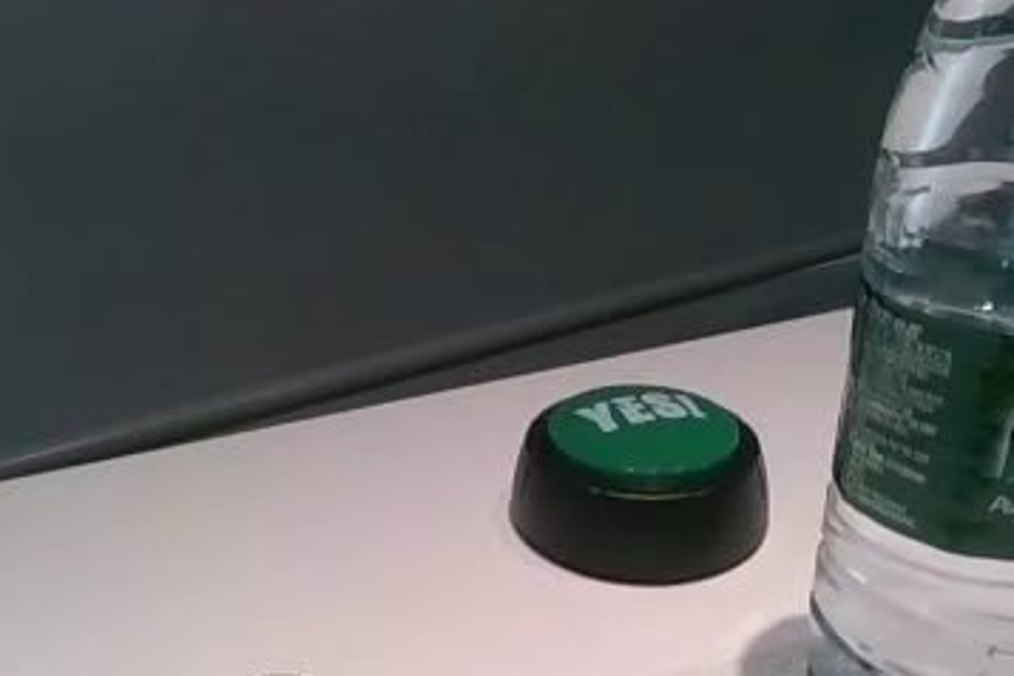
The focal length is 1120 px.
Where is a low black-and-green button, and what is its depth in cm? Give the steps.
Position in the image: (640, 478)
Endpoints: (515, 482), (765, 482)
Span in the image = 765 − 515 = 250 px
Actual span ≈ 7.9 cm
Distance from the camera = focal length × actual span ÷ span in the image = 1120 × 7.9 ÷ 250 = 35.4 cm
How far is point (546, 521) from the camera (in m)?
0.354
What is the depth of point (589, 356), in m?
0.930
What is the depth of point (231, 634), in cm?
33.0
